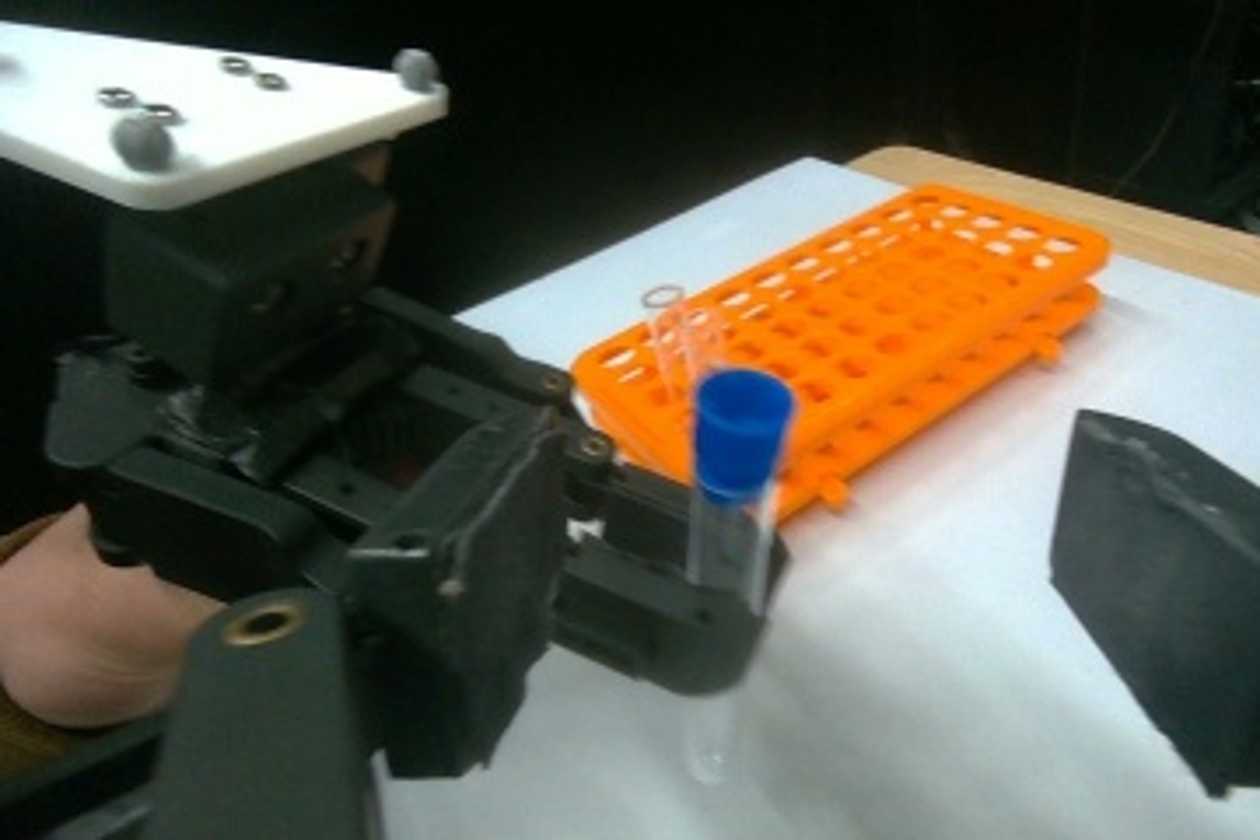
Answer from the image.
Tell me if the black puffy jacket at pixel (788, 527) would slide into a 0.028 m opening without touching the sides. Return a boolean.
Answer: There isn't a black puffy jacket in this view.
